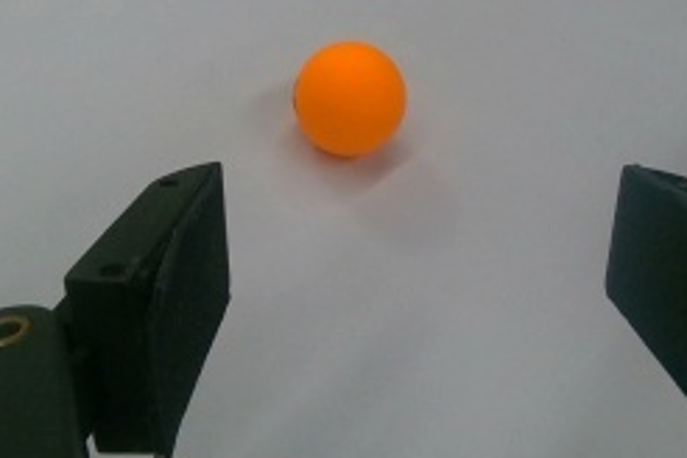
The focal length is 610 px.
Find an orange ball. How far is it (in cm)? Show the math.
Position in the image: (350, 99)
Endpoints: (350, 43), (350, 160)
Span in pixels = 160 − 43 = 117 px
Real span ≈ 4.0 cm
Distance from the camera = focal length × real span / span in pixels = 610 × 4.0 / 117 = 20.9 cm
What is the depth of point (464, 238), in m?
0.21
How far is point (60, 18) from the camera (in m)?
0.25
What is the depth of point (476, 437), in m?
0.17
